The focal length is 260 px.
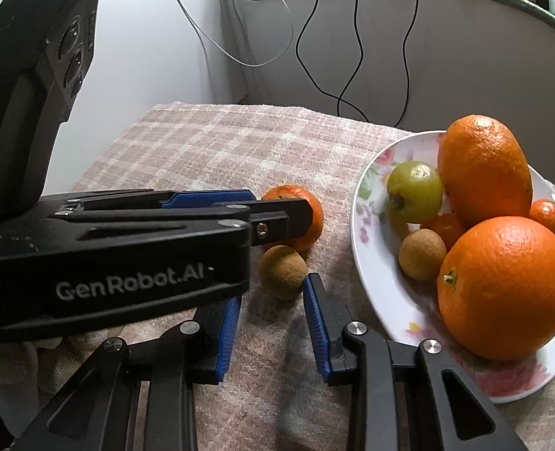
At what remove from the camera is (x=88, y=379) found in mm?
48

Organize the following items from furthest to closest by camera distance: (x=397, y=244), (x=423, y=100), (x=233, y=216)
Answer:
(x=423, y=100) > (x=397, y=244) > (x=233, y=216)

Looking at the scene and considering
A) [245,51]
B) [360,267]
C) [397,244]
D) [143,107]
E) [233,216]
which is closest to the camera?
[233,216]

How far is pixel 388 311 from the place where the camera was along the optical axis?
95 millimetres

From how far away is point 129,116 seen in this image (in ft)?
1.087

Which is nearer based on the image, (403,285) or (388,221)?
(403,285)

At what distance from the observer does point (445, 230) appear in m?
0.116

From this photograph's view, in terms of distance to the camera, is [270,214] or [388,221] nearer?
[270,214]

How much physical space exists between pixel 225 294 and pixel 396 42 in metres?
0.484

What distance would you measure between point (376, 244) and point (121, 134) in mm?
357

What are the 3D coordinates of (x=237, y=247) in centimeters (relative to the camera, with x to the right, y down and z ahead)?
(-0.9, 0.5, 6.1)

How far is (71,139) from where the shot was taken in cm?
25.5

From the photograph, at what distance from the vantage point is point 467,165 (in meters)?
0.100

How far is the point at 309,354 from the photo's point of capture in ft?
0.387

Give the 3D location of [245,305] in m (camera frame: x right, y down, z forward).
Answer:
(-0.018, 0.045, 0.139)

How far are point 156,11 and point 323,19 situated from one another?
0.968 ft

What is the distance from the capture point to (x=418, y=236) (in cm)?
11.0

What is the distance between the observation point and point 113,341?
2.60 inches

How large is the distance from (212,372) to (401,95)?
53.1cm

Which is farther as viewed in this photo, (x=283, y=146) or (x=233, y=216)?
(x=283, y=146)

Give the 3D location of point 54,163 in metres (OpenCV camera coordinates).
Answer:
(-0.300, -0.080, 0.242)

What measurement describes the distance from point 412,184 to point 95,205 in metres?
0.154

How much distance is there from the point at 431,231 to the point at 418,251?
0.042 ft
